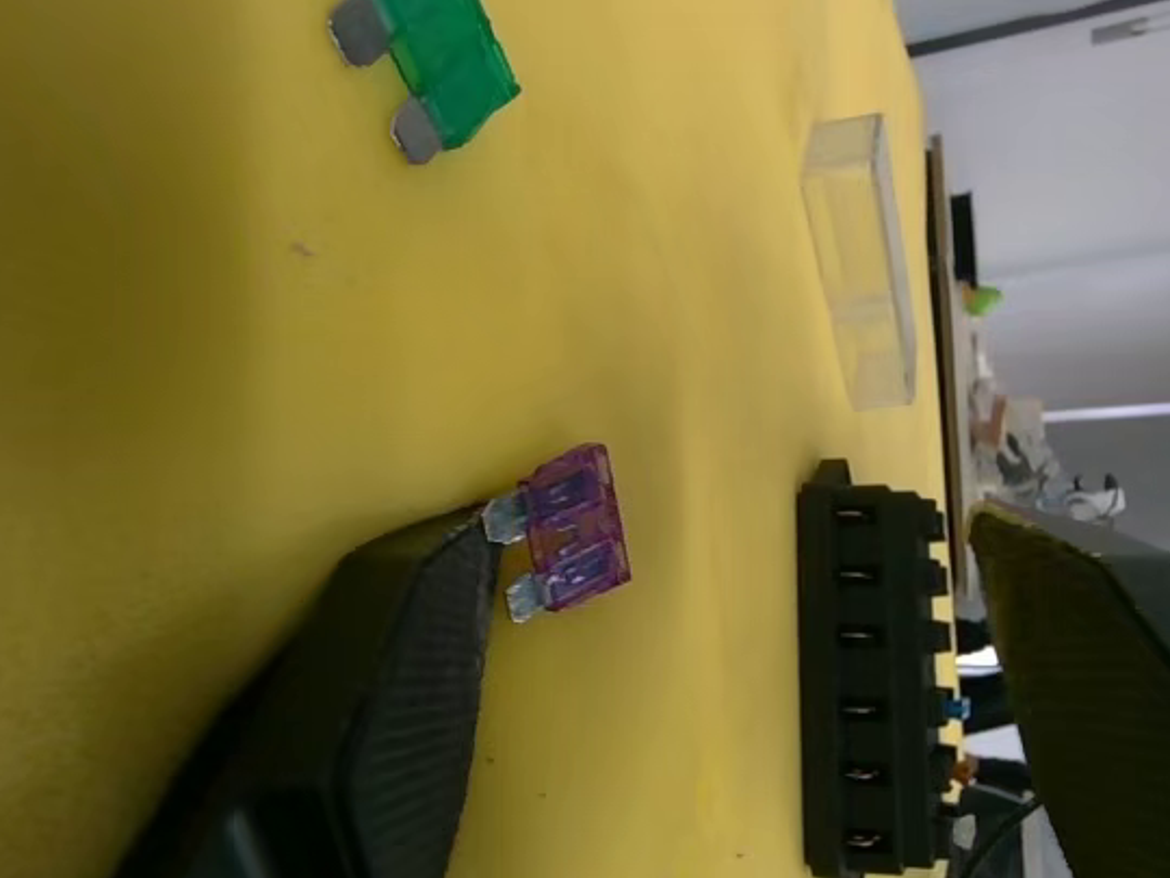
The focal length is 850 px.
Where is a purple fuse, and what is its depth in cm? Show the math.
Position in the image: (570, 556)
Edges: (546, 465), (574, 605)
Size in pixels = √((574 − 546)² + (605 − 465)²) = 143 px
Physical size ≈ 1.7 cm
Distance = focal length × physical size ÷ size in pixels = 850 × 1.7 ÷ 143 = 10.1 cm
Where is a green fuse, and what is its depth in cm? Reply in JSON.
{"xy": [423, 53], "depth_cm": 8.5}
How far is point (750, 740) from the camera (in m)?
0.170
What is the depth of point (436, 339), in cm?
8.9
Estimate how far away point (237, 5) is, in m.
0.069
